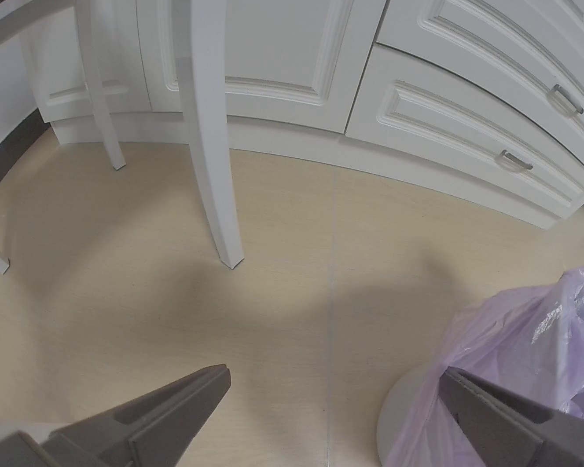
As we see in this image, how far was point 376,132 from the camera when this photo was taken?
412 millimetres

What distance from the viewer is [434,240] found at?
40.2 cm

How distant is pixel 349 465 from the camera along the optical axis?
0.178 meters

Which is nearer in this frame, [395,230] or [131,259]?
[131,259]

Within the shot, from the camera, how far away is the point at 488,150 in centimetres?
37.1

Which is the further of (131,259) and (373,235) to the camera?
(373,235)

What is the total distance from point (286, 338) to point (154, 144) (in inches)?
20.77

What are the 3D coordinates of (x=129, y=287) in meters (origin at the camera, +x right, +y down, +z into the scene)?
(-0.241, 0.072, 0.297)

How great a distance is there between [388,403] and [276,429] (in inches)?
5.54

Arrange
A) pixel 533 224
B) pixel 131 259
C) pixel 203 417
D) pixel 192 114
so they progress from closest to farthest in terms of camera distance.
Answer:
pixel 203 417
pixel 192 114
pixel 131 259
pixel 533 224

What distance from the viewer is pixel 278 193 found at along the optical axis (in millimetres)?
434

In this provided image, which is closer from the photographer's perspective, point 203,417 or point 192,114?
point 203,417

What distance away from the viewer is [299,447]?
0.637 feet

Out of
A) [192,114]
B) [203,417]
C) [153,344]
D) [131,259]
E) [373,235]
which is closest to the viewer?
[203,417]

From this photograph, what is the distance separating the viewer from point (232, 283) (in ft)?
1.042

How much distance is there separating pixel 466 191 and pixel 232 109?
1.888 ft

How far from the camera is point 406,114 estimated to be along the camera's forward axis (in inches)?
14.50

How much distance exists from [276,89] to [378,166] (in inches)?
10.57

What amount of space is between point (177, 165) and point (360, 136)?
1.244 ft

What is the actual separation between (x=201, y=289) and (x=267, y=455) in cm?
22.7

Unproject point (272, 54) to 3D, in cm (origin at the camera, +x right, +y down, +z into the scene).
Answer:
(-4.2, -29.7, 33.2)

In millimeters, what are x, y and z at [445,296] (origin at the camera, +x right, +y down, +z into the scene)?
(263, 105, 328)

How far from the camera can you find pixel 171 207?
39.2cm
